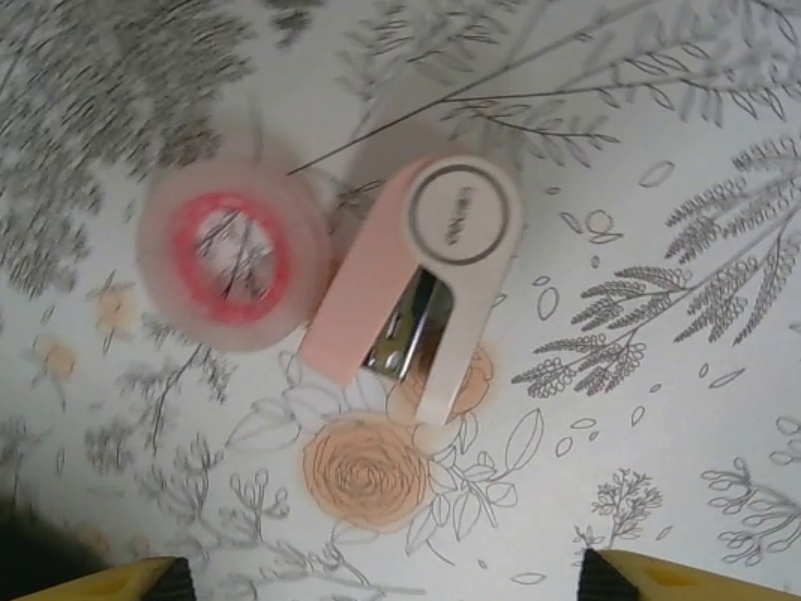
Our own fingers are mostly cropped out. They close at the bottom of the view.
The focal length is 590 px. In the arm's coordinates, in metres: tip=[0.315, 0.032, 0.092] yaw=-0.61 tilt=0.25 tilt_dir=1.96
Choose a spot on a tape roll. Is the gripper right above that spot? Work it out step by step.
Tape roll: at (233, 258)
Going straight down, the gripper lands at: (430, 435)
Offset right in the image ~ -0.059 m
Offset up in the image ~ 0.041 m
Image right, in the arm's axes = (cos(yaw), sin(yaw)) = (cos(-0.61), sin(-0.61)) = (0.820, -0.573)
Image up, in the arm's axes = (-sin(yaw), cos(yaw)) = (0.573, 0.820)
Move = offset right * image right + offset up * image up = -0.059 * (0.820, -0.573) + 0.041 * (0.573, 0.820) = (-0.025, 0.067) m
Goal = tip + move = (0.315, 0.032) + (-0.025, 0.067) = (0.290, 0.099) m
Length of the move = sqrt((-0.025)**2 + 0.067**2) = 0.072 m
Lined up (within 0.02 m)? 0.072 >= 0.02, so no
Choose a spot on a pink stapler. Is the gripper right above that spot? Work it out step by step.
Pink stapler: at (420, 285)
Going straight down, the gripper lands at: (430, 435)
Offset right in the image ~ -0.003 m
Offset up in the image ~ 0.037 m
Image right, in the arm's axes = (cos(yaw), sin(yaw)) = (cos(-0.61), sin(-0.61)) = (0.820, -0.573)
Image up, in the arm's axes = (-sin(yaw), cos(yaw)) = (0.573, 0.820)
Move = offset right * image right + offset up * image up = -0.003 * (0.820, -0.573) + 0.037 * (0.573, 0.820) = (0.019, 0.032) m
Goal = tip + move = (0.315, 0.032) + (0.019, 0.032) = (0.334, 0.064) m
Length of the move = sqrt(0.019**2 + 0.032**2) = 0.037 m
Lined up (within 0.02 m)? 0.037 >= 0.02, so no
